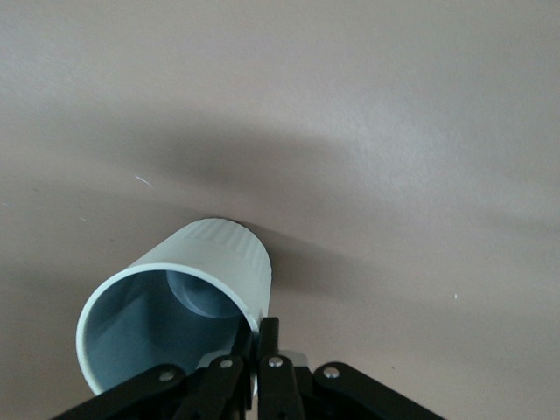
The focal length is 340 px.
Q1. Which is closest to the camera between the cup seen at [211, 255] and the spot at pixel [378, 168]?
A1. cup seen at [211, 255]

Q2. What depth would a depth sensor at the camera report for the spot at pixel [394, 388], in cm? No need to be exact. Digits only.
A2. 25

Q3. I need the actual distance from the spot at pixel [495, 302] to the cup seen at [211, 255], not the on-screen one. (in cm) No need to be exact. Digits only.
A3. 19

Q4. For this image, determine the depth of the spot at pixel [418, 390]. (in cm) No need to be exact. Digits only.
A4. 25

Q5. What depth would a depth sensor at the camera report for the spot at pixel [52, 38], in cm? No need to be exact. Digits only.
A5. 22

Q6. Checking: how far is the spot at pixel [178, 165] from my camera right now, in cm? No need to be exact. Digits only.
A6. 23

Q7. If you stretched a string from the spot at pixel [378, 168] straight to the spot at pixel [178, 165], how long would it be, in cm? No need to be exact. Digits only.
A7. 13

